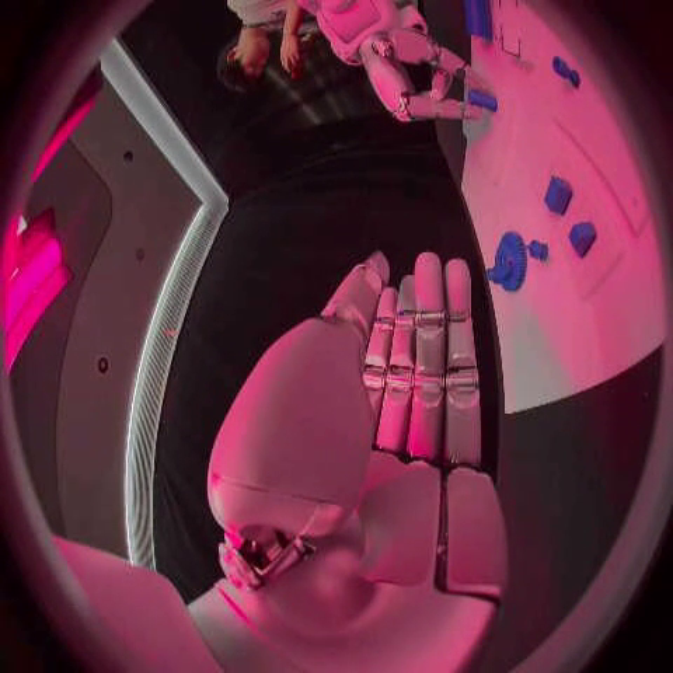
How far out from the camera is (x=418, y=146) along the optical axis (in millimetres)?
858

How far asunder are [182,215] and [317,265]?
5.354 feet

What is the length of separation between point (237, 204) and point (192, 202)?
49.4 centimetres

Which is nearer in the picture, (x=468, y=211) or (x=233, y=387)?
(x=468, y=211)

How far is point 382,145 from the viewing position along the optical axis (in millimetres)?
971

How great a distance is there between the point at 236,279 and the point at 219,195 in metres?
1.152

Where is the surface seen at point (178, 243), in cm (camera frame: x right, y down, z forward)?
(-148.1, -70.2, 134.9)

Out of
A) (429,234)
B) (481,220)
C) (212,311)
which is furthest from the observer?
(212,311)

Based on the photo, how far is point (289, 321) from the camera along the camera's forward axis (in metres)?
0.856

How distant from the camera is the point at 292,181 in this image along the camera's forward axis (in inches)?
48.42

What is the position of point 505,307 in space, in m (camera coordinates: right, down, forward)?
(0.236, -0.033, 0.208)

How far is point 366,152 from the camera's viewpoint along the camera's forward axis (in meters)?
1.003

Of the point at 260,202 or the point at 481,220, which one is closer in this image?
the point at 481,220

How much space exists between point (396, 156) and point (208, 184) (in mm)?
1850

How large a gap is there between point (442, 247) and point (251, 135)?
1574 millimetres

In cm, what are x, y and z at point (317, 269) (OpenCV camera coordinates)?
(-9.4, -25.1, 87.3)

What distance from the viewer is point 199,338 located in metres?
1.169

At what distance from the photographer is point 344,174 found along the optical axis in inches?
39.77

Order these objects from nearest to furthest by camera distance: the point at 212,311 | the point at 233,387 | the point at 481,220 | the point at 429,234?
the point at 481,220 < the point at 429,234 < the point at 233,387 < the point at 212,311

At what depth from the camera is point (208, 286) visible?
4.318 ft

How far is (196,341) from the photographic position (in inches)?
46.42

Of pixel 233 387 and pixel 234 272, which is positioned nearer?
pixel 233 387

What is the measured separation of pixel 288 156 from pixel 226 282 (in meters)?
0.937
